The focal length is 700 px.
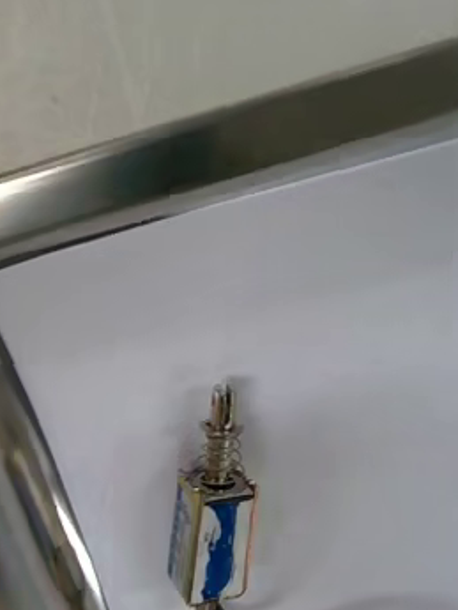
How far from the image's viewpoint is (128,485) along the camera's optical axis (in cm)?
16.8

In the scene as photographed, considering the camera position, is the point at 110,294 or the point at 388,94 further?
the point at 110,294

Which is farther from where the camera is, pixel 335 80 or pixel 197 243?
pixel 197 243

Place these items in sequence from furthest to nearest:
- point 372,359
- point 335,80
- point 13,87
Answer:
point 372,359
point 13,87
point 335,80

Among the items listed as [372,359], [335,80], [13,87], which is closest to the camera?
[335,80]

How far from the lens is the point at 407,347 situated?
0.168 m

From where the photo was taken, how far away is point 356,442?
0.565 ft

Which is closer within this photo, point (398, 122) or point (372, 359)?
point (398, 122)

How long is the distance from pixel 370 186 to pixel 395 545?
9.3 centimetres

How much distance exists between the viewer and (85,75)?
147 mm

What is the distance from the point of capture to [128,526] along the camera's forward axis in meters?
0.171

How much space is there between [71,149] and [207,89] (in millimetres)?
32

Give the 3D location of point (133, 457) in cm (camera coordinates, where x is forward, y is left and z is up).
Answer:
(16.6, 2.3, -3.7)

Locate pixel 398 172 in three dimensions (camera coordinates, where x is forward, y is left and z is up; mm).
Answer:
(157, -37, 29)

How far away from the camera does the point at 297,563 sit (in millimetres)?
179

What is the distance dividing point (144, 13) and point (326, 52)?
0.128 ft

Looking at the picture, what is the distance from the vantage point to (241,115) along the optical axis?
12.4cm

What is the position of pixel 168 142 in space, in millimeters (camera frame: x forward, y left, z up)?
(123, 11, 28)

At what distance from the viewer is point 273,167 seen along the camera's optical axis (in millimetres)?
129

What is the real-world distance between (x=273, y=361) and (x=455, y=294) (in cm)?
4.5

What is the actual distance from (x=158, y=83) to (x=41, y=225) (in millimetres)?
44

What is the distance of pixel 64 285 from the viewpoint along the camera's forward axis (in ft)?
0.505
